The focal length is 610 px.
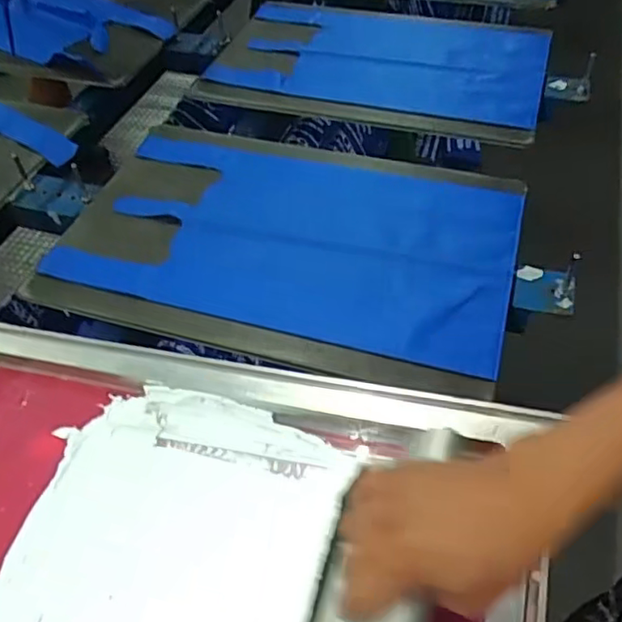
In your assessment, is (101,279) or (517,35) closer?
(101,279)

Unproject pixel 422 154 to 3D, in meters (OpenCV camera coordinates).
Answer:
(0.392, -0.552, 2.148)

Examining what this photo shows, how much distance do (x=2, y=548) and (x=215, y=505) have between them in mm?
189

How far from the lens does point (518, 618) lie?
0.403 m

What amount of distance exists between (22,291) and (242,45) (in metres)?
0.650

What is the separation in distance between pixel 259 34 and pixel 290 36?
60 millimetres

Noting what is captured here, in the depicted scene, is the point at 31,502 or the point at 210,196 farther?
the point at 210,196

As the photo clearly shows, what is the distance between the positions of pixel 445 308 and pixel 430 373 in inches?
3.89

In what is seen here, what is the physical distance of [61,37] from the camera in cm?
114.8

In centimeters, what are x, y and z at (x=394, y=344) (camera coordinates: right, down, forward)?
(9.6, 3.8, 69.5)

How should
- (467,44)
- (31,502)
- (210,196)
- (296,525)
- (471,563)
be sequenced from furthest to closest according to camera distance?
(467,44), (210,196), (31,502), (296,525), (471,563)

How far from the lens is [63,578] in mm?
505

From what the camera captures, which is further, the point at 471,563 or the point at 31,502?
the point at 31,502

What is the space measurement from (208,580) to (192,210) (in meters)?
0.517

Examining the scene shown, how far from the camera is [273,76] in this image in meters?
1.066

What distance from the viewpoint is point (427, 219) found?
83.6 cm

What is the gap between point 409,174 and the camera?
899 mm

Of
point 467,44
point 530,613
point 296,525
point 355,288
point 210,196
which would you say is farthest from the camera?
point 467,44

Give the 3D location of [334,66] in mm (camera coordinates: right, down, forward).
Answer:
(43, -451, 1125)

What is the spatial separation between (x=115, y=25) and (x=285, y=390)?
921mm

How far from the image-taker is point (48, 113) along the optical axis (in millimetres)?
1065

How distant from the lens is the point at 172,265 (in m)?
0.780

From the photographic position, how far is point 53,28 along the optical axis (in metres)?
1.156
